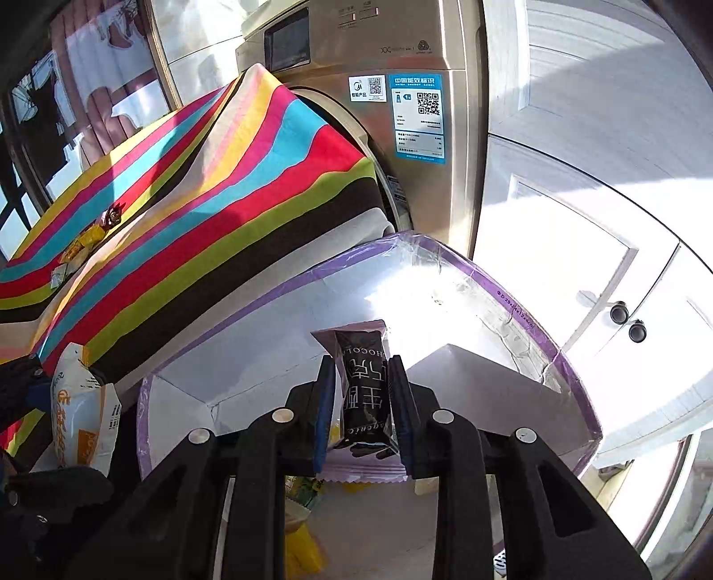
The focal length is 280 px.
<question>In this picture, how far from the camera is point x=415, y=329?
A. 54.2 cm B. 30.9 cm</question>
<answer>B</answer>
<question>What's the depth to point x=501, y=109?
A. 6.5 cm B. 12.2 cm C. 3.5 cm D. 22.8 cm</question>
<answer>D</answer>
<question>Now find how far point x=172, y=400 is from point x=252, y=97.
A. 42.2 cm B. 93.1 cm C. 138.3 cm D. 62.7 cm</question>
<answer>A</answer>
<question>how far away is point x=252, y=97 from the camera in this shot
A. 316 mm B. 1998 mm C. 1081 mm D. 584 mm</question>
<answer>A</answer>
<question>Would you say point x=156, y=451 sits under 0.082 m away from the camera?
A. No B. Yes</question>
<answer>A</answer>
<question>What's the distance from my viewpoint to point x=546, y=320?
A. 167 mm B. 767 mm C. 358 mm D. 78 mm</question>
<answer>C</answer>
